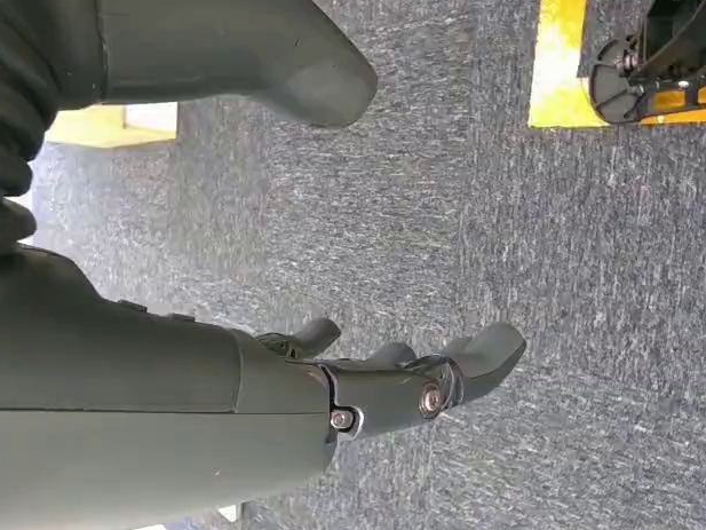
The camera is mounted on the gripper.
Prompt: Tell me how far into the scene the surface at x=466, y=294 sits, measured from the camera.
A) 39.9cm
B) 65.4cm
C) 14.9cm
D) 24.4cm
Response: B)

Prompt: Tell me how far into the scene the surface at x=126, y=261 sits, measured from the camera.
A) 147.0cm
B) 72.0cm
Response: A)

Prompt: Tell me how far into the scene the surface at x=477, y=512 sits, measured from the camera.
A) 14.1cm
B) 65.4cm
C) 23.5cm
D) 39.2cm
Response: B)

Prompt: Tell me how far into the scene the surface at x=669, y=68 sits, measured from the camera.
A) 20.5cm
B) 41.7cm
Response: B)

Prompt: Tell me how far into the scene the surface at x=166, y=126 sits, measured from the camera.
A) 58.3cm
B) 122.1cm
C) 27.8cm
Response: B)

